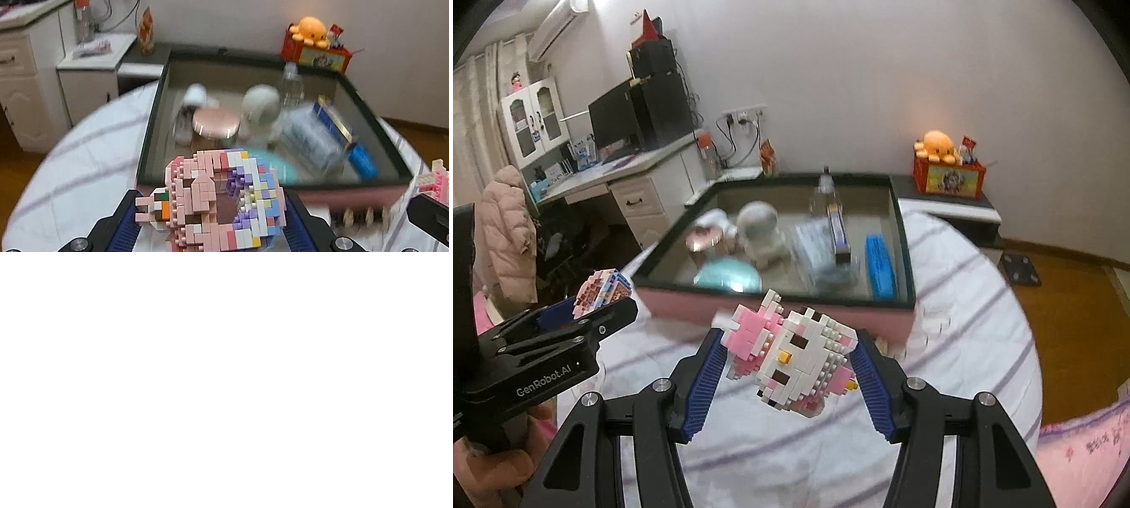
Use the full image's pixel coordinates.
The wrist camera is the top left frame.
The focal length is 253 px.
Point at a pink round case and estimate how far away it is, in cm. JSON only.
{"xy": [215, 123], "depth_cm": 23.8}
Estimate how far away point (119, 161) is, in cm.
26.0
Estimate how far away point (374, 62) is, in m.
1.352
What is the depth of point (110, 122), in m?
0.307
